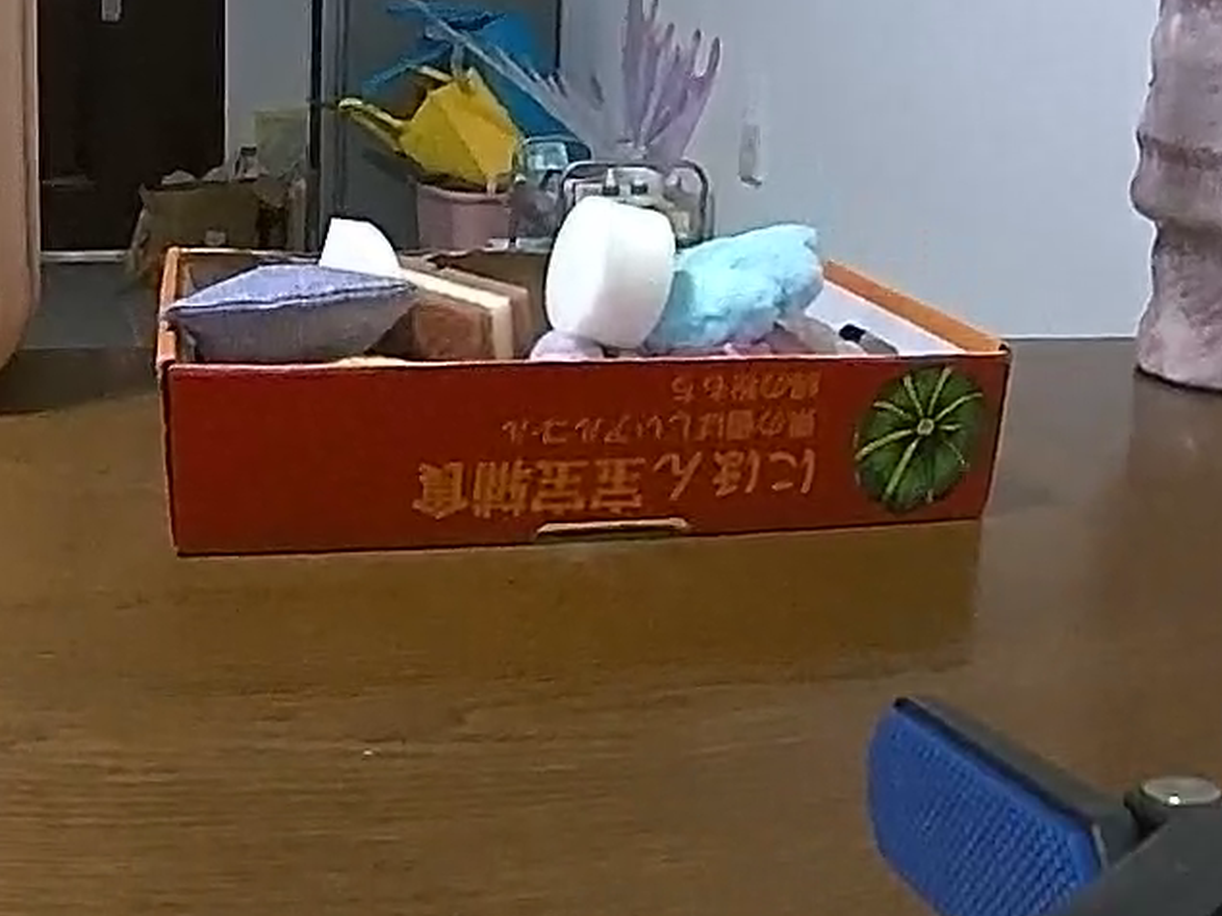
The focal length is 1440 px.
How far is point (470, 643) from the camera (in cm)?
45.3
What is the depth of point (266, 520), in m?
0.51
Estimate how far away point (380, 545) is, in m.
0.52
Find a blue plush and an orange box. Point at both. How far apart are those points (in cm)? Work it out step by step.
Blue plush: pixel (280, 312), depth ~ 54.3 cm
Orange box: pixel (397, 451), depth ~ 51.3 cm
Difference across the image ~ 6.7 cm
Depth difference = 54.3 - 51.3 = 3.0 cm
Straight-line distance = sqrt(difference across the image**2 + depth difference**2) = sqrt(6.7**2 + 3.0**2) = 7.3 cm
